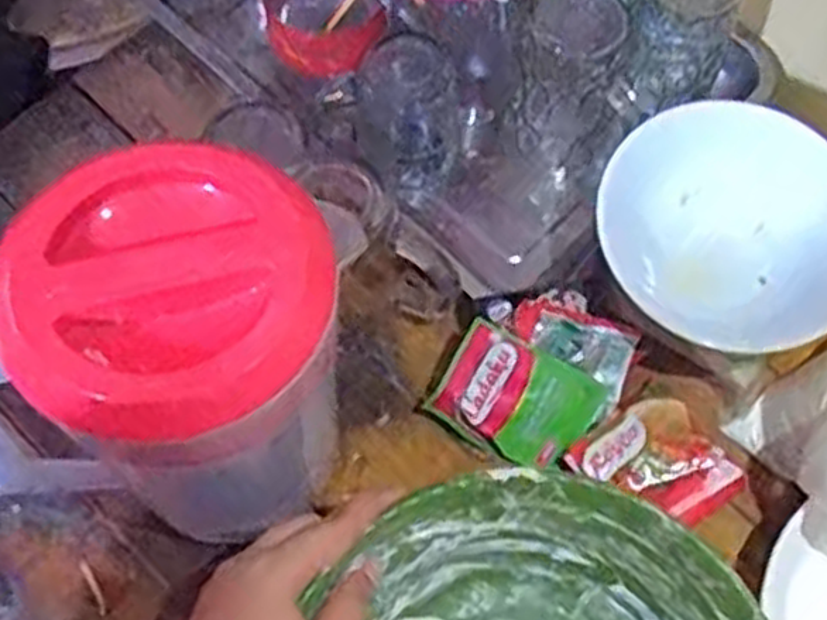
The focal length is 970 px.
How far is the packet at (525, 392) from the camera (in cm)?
57.8
